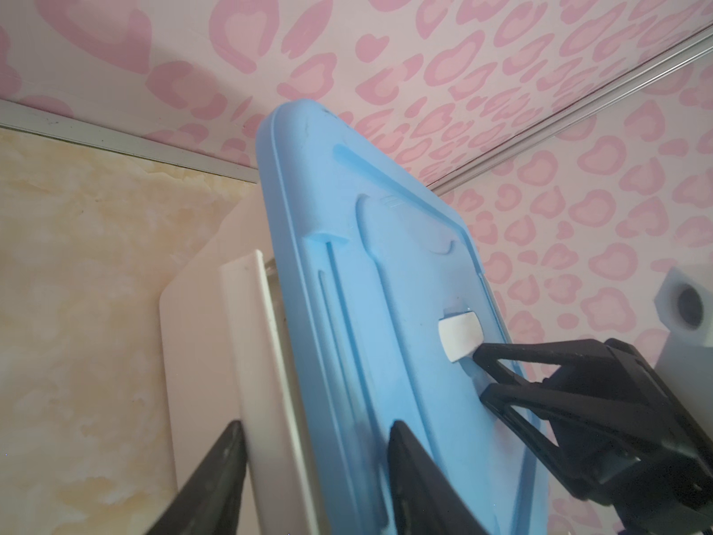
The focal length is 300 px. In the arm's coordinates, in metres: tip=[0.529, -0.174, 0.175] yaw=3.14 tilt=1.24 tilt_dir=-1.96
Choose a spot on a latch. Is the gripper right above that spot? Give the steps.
Latch: at (251, 371)
Going straight down, the gripper lands at: (312, 439)
Error right in the image ≈ -0.022 m
Error up in the image ≈ 0.016 m
Image right, in the arm's axes = (cos(yaw), sin(yaw)) = (cos(3.14), sin(3.14)) = (-1.000, 0.002)
Image up, in the arm's axes = (-sin(yaw), cos(yaw)) = (-0.002, -1.000)
Move = error right × image right + error up × image up = -0.022 × (-1.000, 0.002) + 0.016 × (-0.002, -1.000) = (0.022, -0.016) m
New position = tip + move = (0.529, -0.174) + (0.022, -0.016) = (0.551, -0.190) m
Distance to move = √(0.022² + (-0.016)²) = 0.027 m
Lined up (within 0.02 m)? 0.027 ≥ 0.02, so no
